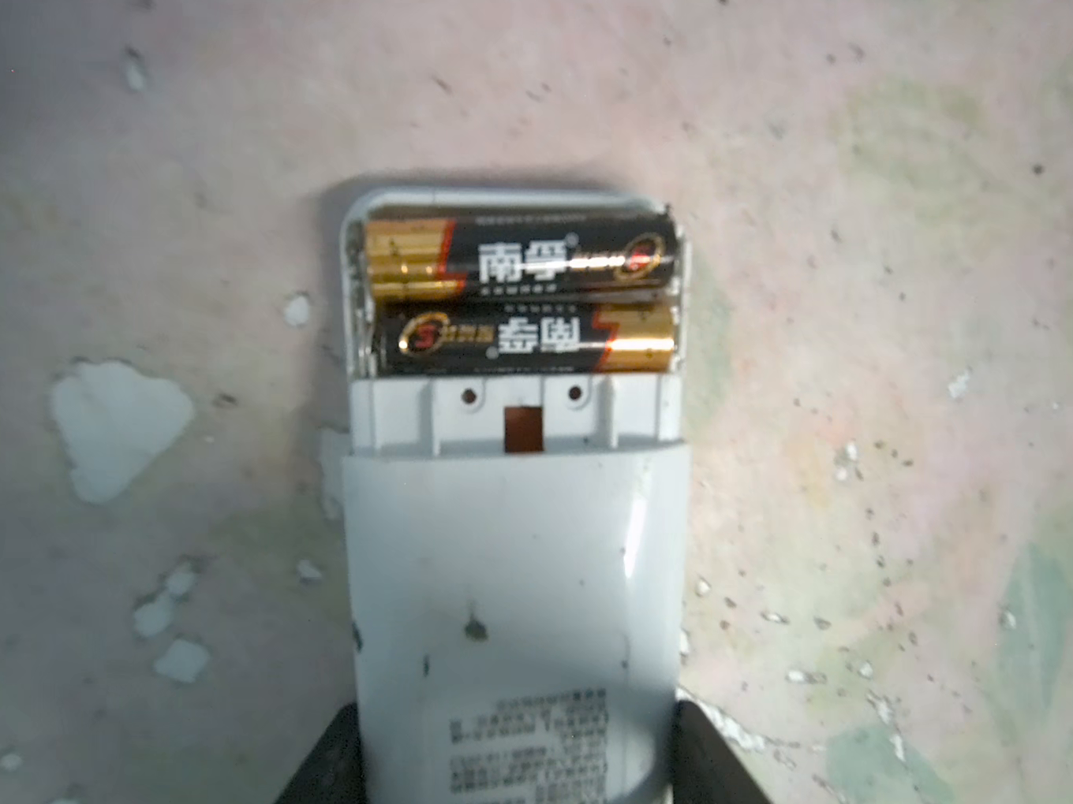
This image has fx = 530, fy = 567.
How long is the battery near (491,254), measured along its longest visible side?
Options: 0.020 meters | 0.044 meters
0.044 meters
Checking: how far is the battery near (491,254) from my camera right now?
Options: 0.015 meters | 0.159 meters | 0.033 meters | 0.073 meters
0.073 meters
